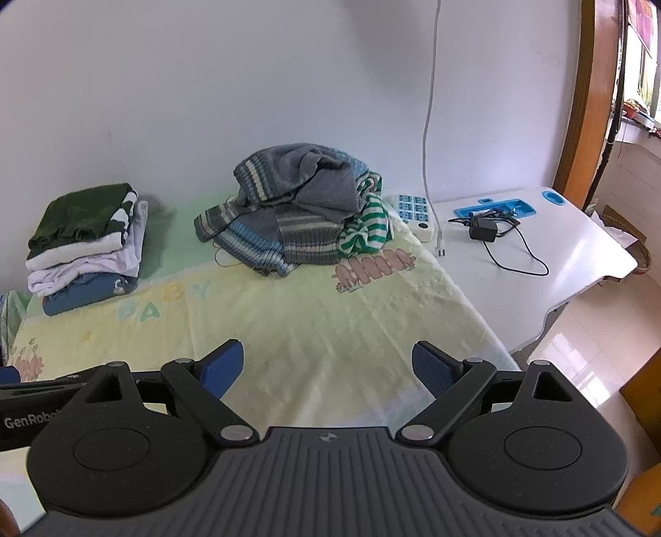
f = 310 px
What is the distance between the camera and pixel (281, 199)? In inches, please. -> 18.6 inches
Say the depth of pixel (366, 272). In inches, please. -> 17.3 inches
How far does the camera sit from pixel (519, 96)? In inches, please. -> 27.6 inches
Report the depth value at pixel (133, 117). In inches, please. -> 18.1 inches
Determine the distance from pixel (294, 213) to pixel (133, 117). In inches, please. -> 15.5 inches
Determine the distance from pixel (284, 126) to pixel (281, 199). In inches, please. -> 8.9 inches
Checking: how far is pixel (294, 213) from my camera right now? In inches, please. -> 18.8 inches
Is pixel (139, 283) more than 10 inches from where the picture was taken? Write 1 for yes and 0 for no. -> 1
